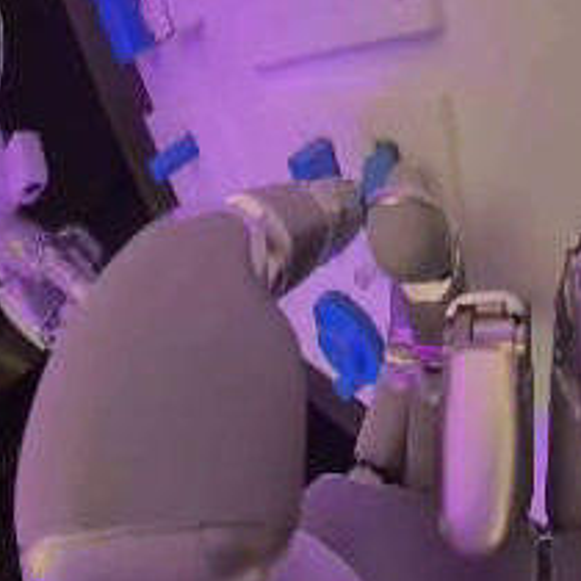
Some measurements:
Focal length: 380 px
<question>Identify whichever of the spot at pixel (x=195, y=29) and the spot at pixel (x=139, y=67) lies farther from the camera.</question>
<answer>the spot at pixel (x=139, y=67)</answer>
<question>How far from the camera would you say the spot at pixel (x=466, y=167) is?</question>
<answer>123 millimeters</answer>
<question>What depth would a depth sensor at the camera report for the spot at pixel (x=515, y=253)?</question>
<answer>124 millimeters</answer>
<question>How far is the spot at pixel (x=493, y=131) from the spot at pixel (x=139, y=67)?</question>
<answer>335 millimeters</answer>
